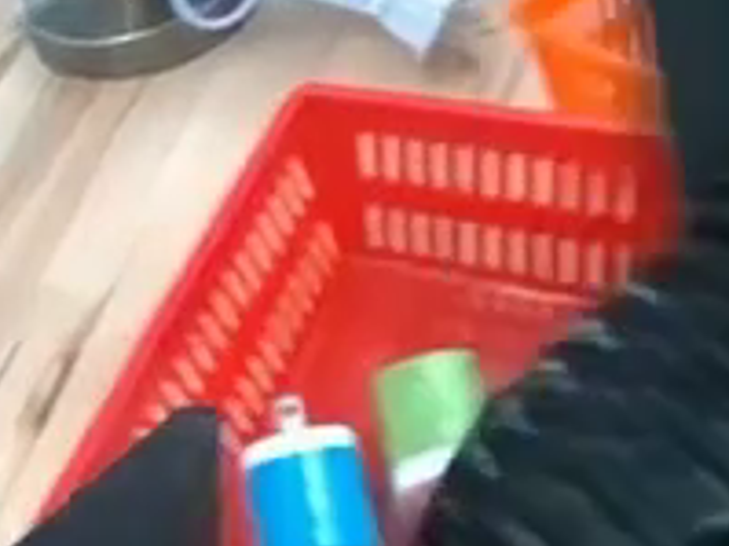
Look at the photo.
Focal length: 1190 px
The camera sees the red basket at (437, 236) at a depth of 33.8 centimeters.
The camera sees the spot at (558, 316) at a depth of 33.1 centimeters.
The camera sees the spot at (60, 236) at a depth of 38.7 centimeters.
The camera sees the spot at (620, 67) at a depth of 31.4 centimeters.
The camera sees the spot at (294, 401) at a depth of 29.9 centimeters.
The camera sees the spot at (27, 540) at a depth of 7.5 centimeters.
